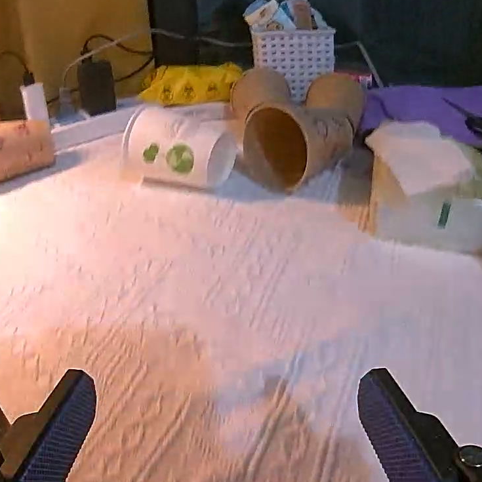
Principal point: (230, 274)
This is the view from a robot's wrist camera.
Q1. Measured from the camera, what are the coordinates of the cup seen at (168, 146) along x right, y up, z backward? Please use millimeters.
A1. [-48, 96, -320]

